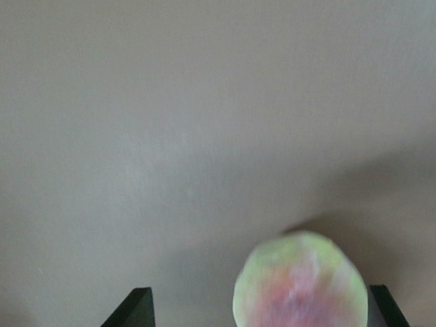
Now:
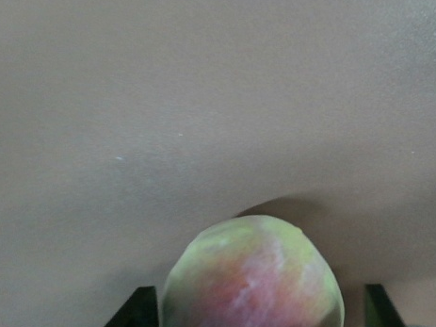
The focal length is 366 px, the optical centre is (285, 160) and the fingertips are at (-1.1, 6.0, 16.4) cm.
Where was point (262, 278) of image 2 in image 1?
[304, 280]
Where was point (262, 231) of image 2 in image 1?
[302, 245]
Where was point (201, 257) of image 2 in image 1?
[260, 268]
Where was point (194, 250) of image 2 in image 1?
[254, 262]
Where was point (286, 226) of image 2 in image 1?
[320, 239]
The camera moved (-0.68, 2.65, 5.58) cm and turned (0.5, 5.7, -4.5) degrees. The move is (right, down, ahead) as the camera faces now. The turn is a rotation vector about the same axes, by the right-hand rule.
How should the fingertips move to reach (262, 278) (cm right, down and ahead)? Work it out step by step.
Match in image 1: (304, 280)
Lens distortion: too large to triangulate
Estimated depth ≈ 13.5 cm
Right of the camera = (x - centre x) × depth / focal length = (262 - 285) × 13.5 / 366 = -0.8 cm
Down from the camera = (y - centre y) × depth / focal length = (278 - 160) × 13.5 / 366 = 4.4 cm
From the fingertips = (right, down, depth) - fingertips = (-0.8, 4.4, 13.5) - (-1.1, 6.0, 16.4) = (0.3, -1.6, -2.9) cm
Between the fingers? no
